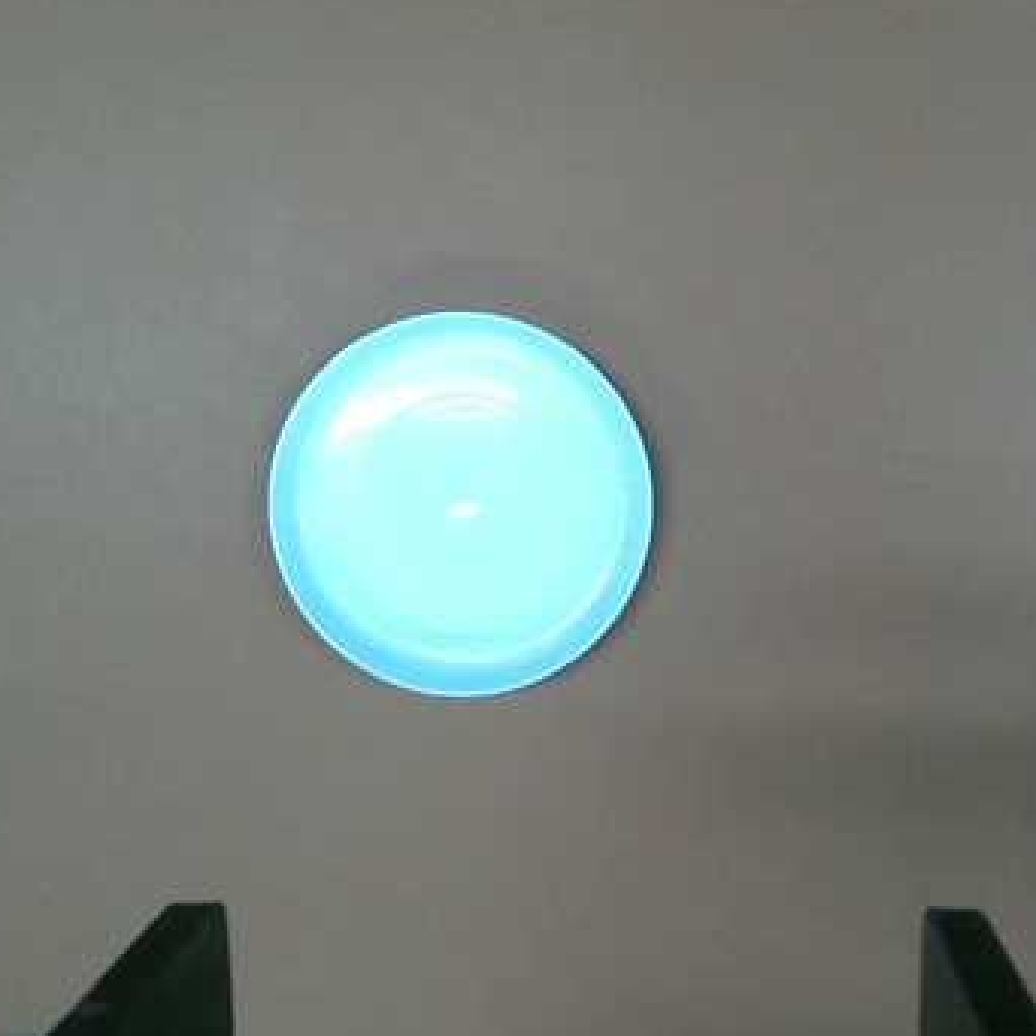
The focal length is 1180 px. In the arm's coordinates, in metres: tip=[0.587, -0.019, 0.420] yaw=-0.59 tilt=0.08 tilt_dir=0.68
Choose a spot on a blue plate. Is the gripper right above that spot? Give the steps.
Blue plate: pixel (461, 474)
Where the gripper would land: (611, 643)
Gap right in the picture ~ -0.072 m
Gap up in the picture ~ 0.086 m
Picture right, in the arm's axes = (cos(yaw), sin(yaw)) = (cos(-0.59), sin(-0.59)) = (0.831, -0.556)
Picture up, in the arm's axes = (-sin(yaw), cos(yaw)) = (0.556, 0.831)
Move = gap right * picture right + gap up * picture up = -0.072 * (0.831, -0.556) + 0.086 * (0.556, 0.831) = (-0.012, 0.111) m
Target = tip + move = (0.587, -0.019) + (-0.012, 0.111) = (0.575, 0.092) m
Distance to move = sqrt((-0.012)**2 + 0.111**2) = 0.112 m
Lined up (within 0.02 m)? 0.112 >= 0.02, so no
